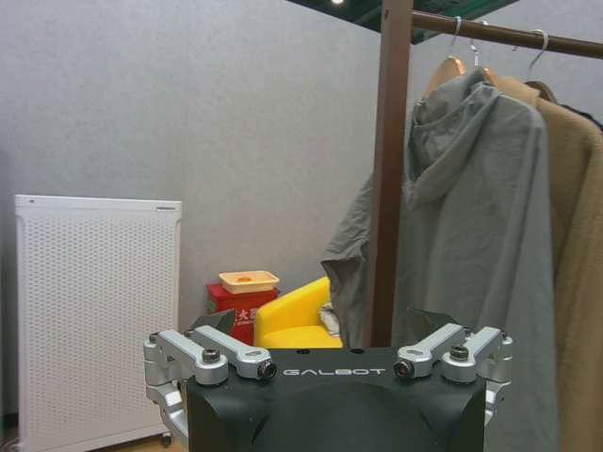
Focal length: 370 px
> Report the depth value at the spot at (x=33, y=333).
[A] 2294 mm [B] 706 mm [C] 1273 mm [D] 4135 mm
[C] 1273 mm
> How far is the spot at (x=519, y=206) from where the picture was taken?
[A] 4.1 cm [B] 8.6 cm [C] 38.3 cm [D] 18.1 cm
[C] 38.3 cm
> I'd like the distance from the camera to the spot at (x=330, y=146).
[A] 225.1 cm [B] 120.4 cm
[A] 225.1 cm
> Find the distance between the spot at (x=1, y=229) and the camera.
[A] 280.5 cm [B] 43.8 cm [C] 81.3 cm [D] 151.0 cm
[D] 151.0 cm
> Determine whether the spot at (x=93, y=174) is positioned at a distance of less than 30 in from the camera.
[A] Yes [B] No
[B] No
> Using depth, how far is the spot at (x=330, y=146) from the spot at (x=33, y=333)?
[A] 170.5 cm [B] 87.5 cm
[A] 170.5 cm
